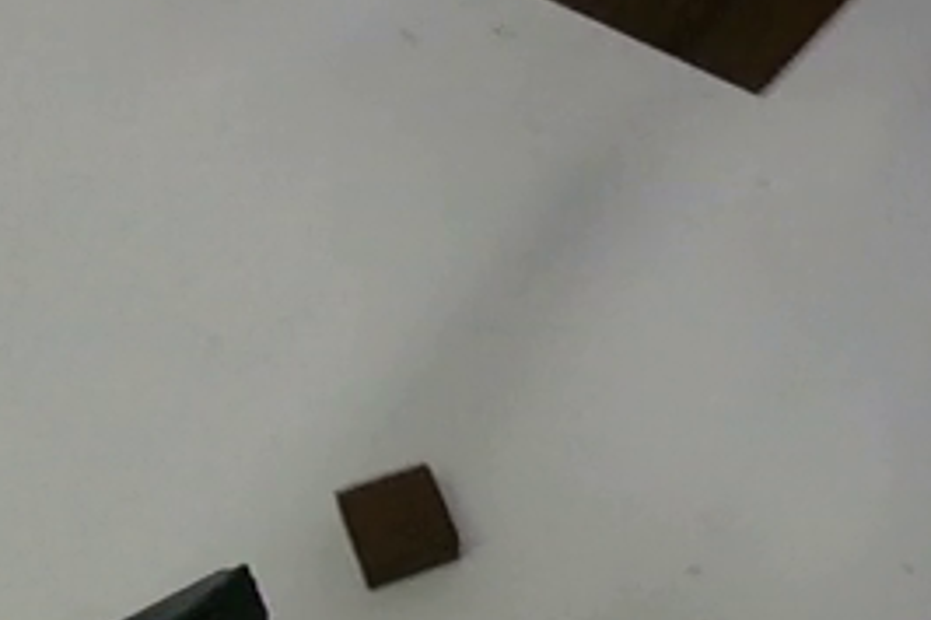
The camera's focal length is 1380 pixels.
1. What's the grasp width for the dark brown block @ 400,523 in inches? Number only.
1.2
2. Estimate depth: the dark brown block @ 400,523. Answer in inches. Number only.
16.1
